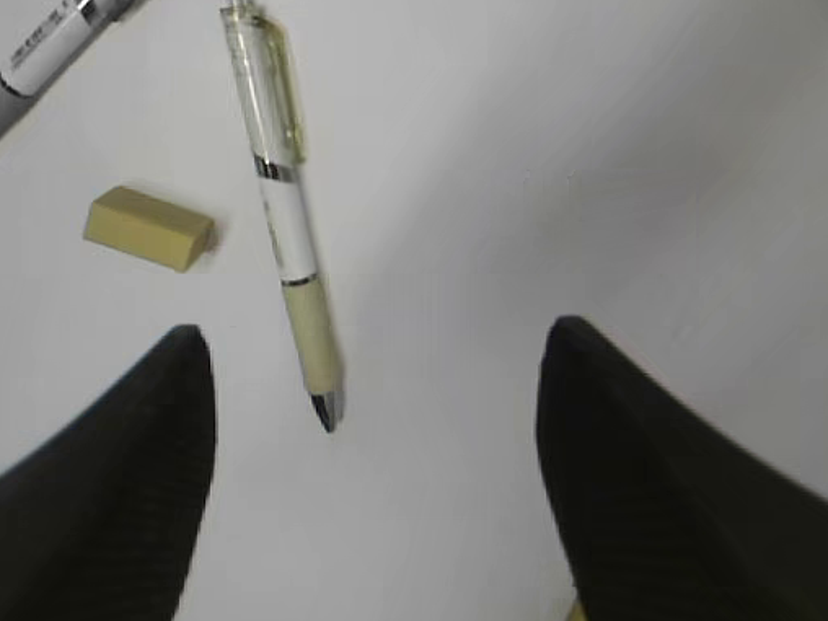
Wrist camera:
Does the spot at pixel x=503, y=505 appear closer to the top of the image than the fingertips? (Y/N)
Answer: N
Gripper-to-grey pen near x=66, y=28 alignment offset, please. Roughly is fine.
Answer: 9 centimetres left, 3 centimetres up
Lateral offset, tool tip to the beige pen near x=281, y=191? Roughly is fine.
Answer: 3 centimetres left
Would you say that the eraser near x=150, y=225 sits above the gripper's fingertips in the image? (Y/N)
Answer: Y
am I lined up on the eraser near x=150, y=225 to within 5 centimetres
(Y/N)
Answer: N
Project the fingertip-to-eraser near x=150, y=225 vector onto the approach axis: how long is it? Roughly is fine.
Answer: 11 centimetres
